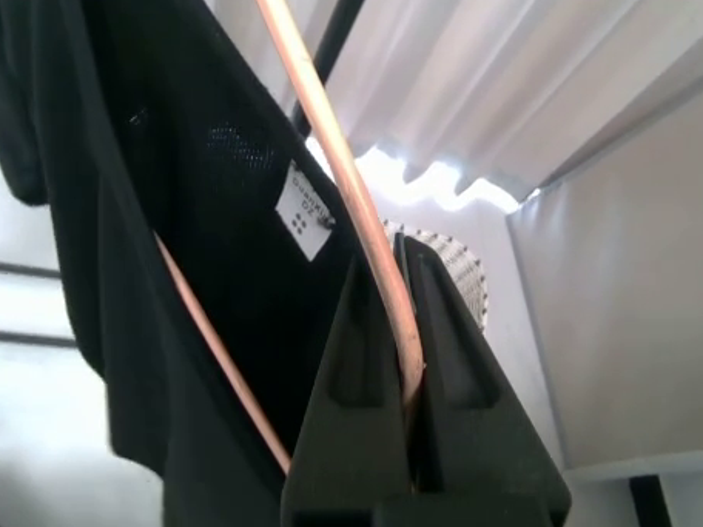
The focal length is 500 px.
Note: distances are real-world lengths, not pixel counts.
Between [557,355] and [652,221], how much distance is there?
0.437 metres

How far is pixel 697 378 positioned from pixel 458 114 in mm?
810

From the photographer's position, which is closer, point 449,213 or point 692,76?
point 692,76

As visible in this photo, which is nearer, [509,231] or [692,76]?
[692,76]

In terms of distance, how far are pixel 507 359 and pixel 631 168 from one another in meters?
0.593

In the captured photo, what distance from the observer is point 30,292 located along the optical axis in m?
1.008

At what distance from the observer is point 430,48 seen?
3.666 ft

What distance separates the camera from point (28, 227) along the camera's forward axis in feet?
3.460

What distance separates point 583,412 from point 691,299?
1.309ft

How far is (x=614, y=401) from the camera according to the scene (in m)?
1.203

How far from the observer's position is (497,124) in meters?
1.293

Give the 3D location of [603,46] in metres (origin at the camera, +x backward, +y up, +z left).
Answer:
(-1.050, 0.459, -0.534)

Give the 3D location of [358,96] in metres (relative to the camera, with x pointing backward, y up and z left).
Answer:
(-1.280, 0.429, -0.018)

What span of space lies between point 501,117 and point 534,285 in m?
0.517

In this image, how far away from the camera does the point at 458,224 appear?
1.504m

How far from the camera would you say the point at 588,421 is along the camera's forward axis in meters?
1.264

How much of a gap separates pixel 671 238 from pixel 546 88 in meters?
0.445

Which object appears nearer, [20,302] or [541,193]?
[20,302]

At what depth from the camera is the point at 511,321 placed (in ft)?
4.809

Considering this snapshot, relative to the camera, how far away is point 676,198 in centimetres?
112.4

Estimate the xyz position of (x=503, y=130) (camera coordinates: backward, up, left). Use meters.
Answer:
(-1.308, 0.350, -0.398)
